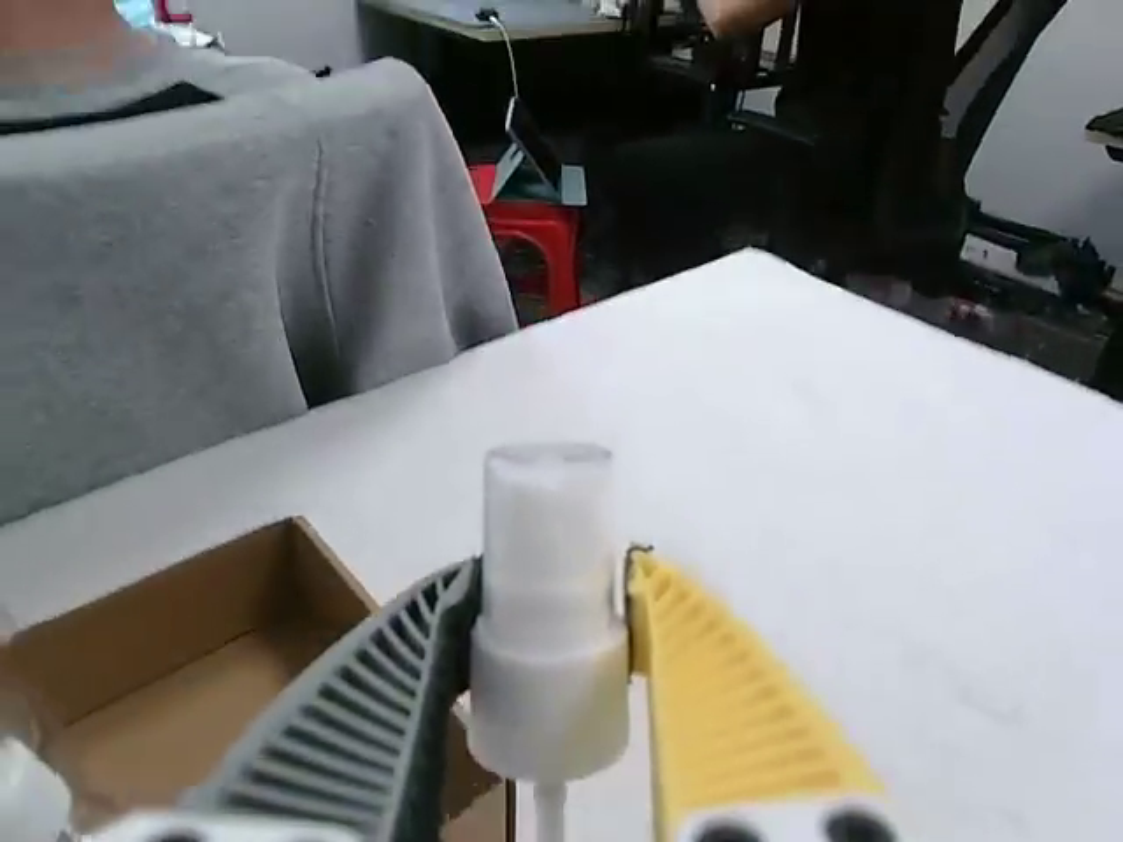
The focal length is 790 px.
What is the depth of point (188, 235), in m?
0.385
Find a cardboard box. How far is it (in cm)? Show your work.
Location: (153, 674)
Endpoints: (46, 740), (369, 598)
Span in pixels = sqrt((369 - 46)**2 + (740 - 598)**2) = 353 px
Actual span ~ 14.1 cm
Distance from the camera = focal length * actual span / span in pixels = 790 * 14.1 / 353 = 31.6 cm
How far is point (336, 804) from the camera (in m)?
0.080
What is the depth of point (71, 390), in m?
0.392
